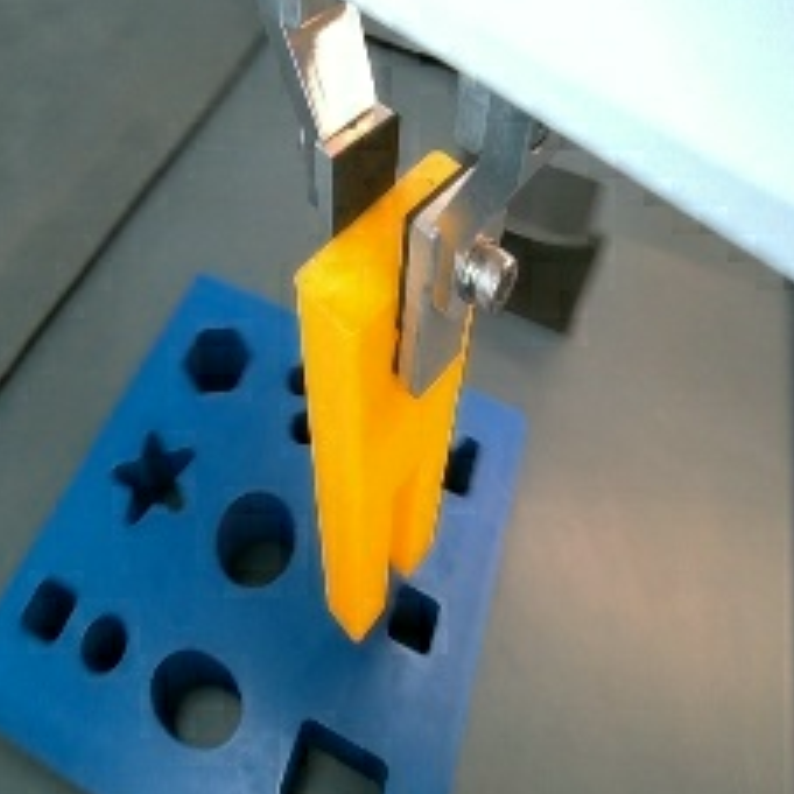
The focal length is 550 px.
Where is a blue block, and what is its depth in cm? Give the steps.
Pixel: (145, 599)
Edges: (59, 509), (469, 688)
Apparent size = sqrt((469 - 59)**2 + (688 - 509)**2) = 447 px
Physical size ~ 22.6 cm
Distance = focal length * physical size / apparent size = 550 * 22.6 / 447 = 27.8 cm
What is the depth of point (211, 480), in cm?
30.6
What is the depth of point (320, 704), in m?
0.26
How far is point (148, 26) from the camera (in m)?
0.49
